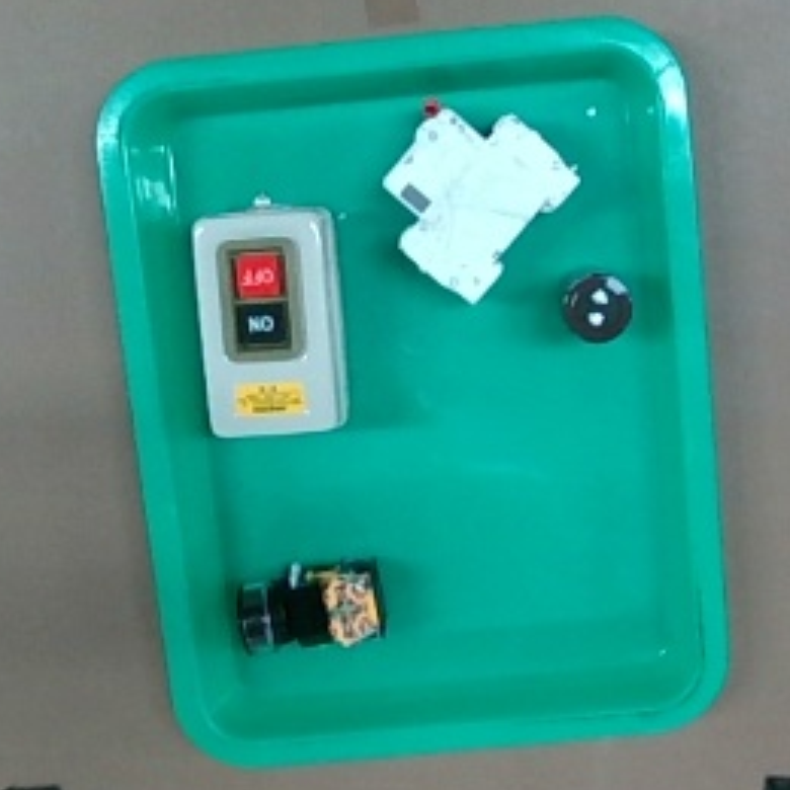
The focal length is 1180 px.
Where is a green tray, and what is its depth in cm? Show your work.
Location: (153, 381)
Endpoints: (385, 39), (451, 750)
Span in the image = √((451 - 385)² + (750 - 39)²) = 714 px
Actual span ≈ 33.2 cm
Depth = focal length · actual span / span in the image = 1180 · 33.2 / 714 = 54.9 cm
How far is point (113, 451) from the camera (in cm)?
57.0
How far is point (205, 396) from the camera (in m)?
0.56
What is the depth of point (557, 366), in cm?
56.0
